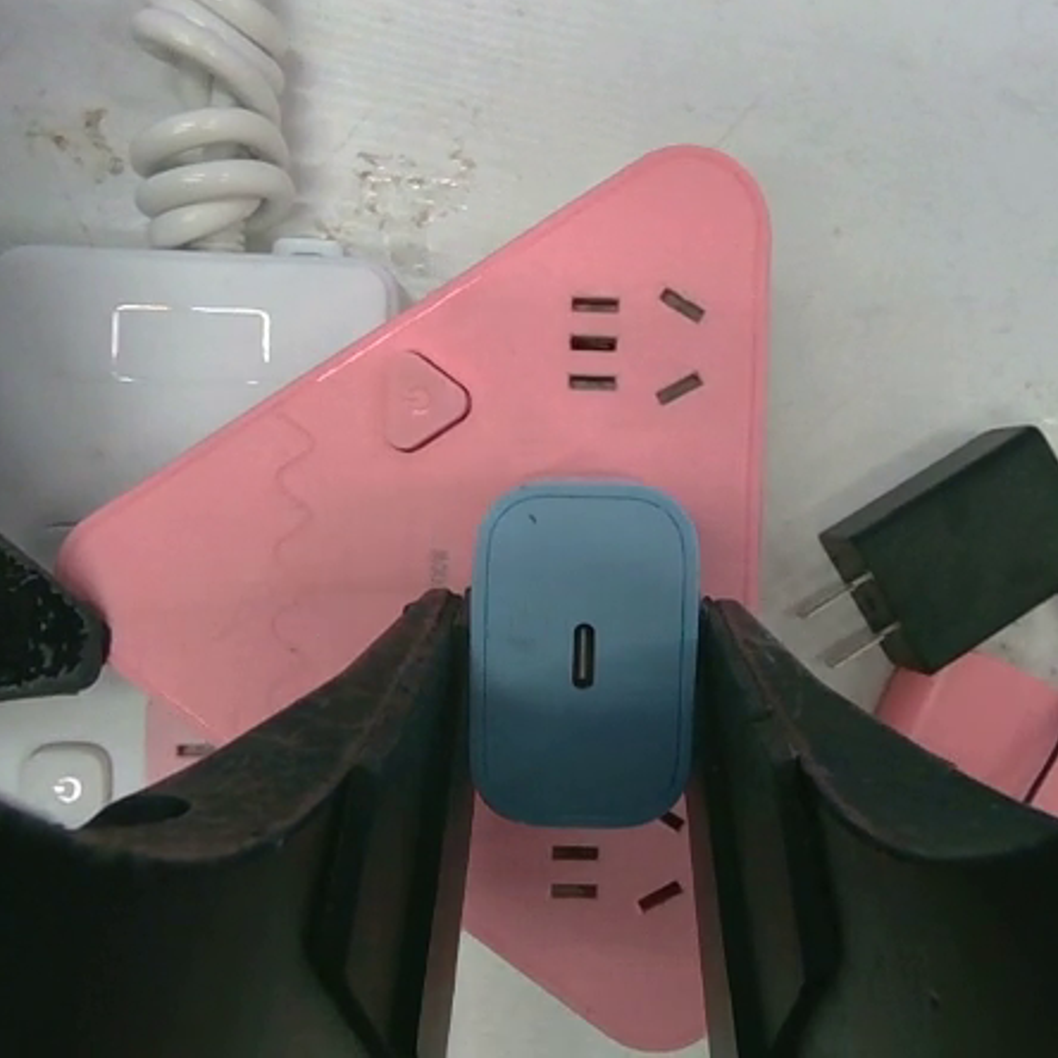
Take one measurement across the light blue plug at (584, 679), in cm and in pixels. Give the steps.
Physical size ≈ 4.4 cm
Edges: (584, 482), (584, 825)
Size in pixels = 825 − 482 = 343 px
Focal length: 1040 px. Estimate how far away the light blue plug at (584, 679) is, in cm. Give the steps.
Distance = focal length × physical size ÷ size in pixels = 1040 × 4.4 ÷ 343 = 13.3 cm
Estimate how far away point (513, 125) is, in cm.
23.4
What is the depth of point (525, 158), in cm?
23.5
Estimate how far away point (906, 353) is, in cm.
24.4
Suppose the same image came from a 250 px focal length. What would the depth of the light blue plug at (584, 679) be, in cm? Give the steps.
Distance = focal length × physical size ÷ size in pixels = 250 × 4.4 ÷ 343 = 3.2 cm
